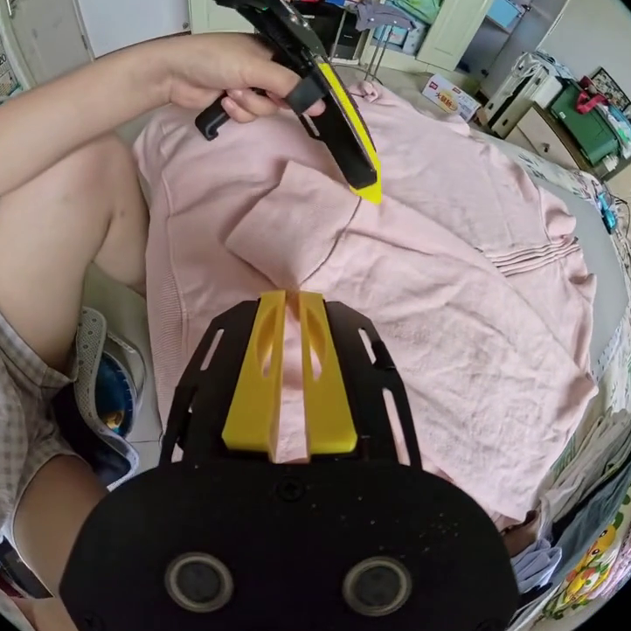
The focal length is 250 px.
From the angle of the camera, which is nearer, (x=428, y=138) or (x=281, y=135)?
(x=281, y=135)

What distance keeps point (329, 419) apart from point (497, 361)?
0.921ft

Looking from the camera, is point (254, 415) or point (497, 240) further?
point (497, 240)

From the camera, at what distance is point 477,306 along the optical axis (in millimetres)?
263

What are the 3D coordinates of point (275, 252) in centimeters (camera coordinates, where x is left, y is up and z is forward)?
(3.6, 5.7, 21.6)

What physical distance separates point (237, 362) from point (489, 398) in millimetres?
280

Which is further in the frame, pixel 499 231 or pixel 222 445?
pixel 499 231

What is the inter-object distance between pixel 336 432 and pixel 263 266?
175 mm

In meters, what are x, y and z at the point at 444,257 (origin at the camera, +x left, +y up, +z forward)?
(-0.153, 0.066, 0.265)

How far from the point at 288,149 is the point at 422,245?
0.629 feet

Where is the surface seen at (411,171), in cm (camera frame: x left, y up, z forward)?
(-14.2, 20.2, 30.5)

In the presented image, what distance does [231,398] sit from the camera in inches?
2.74

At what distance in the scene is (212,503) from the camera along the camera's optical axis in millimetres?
42

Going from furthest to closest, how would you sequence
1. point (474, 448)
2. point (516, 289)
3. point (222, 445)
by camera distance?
point (516, 289) > point (474, 448) > point (222, 445)

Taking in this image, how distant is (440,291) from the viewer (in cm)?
25.5

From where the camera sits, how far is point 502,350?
0.255 m

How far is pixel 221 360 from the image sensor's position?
0.080 meters

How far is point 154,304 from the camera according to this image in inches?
8.14

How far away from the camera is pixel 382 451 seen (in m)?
0.060

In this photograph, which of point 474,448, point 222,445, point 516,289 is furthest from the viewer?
point 516,289

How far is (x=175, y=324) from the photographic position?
0.655 feet

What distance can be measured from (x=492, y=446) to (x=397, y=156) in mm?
392

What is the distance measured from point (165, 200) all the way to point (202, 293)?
0.126 metres
